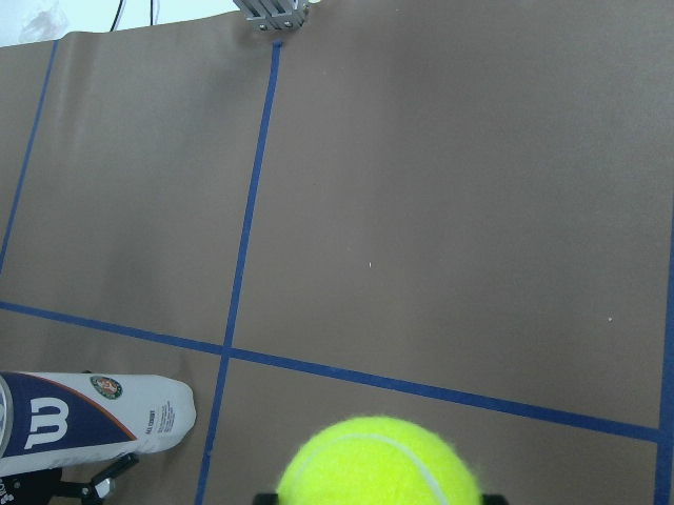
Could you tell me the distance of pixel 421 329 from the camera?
441 mm

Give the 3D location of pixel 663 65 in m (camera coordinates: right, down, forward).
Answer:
(0.274, -0.155, 0.405)

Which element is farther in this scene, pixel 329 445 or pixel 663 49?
pixel 663 49

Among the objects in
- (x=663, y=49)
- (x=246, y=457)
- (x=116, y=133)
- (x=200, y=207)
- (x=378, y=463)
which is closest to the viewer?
(x=378, y=463)

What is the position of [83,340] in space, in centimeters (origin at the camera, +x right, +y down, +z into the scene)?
(-31.2, 11.1, 59.7)

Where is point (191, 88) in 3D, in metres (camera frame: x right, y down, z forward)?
(-0.183, -0.203, 0.607)

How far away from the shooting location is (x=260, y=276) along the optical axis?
517mm

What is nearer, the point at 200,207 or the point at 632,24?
the point at 632,24

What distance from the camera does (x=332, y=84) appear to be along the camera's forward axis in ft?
1.73

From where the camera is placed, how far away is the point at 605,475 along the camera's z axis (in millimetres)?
368

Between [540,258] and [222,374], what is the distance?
334 millimetres

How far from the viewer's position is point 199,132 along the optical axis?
58.9 centimetres

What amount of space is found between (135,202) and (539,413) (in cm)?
50.6

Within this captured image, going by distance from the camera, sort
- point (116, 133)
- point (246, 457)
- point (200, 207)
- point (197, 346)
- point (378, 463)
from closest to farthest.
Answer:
point (378, 463), point (246, 457), point (197, 346), point (200, 207), point (116, 133)

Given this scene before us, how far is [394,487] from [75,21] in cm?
102.6

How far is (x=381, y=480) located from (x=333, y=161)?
1.339 feet

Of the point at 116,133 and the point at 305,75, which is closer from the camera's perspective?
the point at 305,75

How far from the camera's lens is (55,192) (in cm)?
67.0

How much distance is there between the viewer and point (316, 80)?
0.54 m

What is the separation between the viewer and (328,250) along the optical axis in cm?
49.2

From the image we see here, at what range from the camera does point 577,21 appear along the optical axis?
44.0cm

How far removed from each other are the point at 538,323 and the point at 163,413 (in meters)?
0.35

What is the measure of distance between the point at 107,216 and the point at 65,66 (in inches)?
10.48
